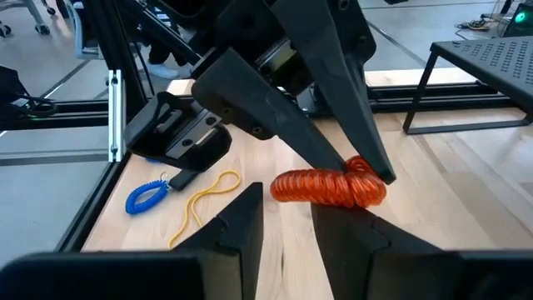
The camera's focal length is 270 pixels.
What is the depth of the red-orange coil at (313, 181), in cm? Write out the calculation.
Real size ≈ 3.8 cm
Opposite edges: (273, 181), (382, 181)
Apparent size = 382 − 273 = 109 px
Distance from the camera = focal length × real size / apparent size = 270 × 3.8 / 109 = 9.4 cm
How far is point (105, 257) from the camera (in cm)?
3.4
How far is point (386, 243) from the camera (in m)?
0.062
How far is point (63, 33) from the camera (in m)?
3.632
